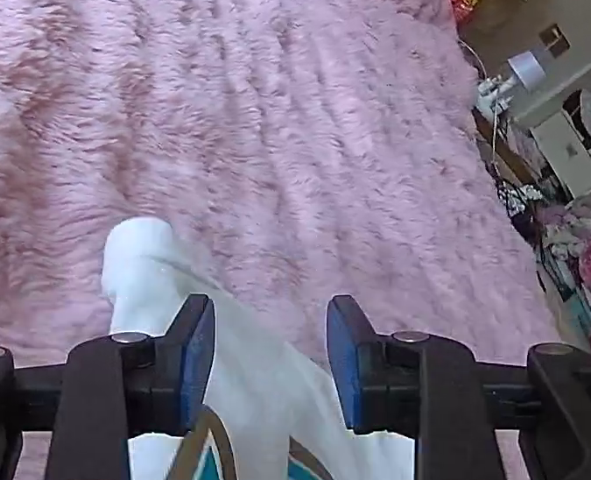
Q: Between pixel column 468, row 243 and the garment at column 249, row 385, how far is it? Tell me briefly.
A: Straight line: 60.9 cm.
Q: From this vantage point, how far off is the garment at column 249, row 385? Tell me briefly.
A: Maybe 25.9 cm.
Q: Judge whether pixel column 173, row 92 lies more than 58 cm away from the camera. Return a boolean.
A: False
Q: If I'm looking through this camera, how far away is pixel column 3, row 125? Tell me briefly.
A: Approximately 26.4 cm.
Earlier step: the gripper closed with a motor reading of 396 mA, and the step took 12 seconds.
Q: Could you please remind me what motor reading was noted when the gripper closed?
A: The motor reading was 396 mA.
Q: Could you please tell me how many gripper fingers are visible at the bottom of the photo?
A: There are two gripper fingers visible.
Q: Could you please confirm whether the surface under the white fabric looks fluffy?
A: Yes, it looks fluffy.
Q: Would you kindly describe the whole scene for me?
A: A gripper is held over a white piece of fabric with a teal and brown print, which lies on a fluffy pink surface. Off to the right, beyond the edge of that surface, there is a cluttered area with a white object and a cord.
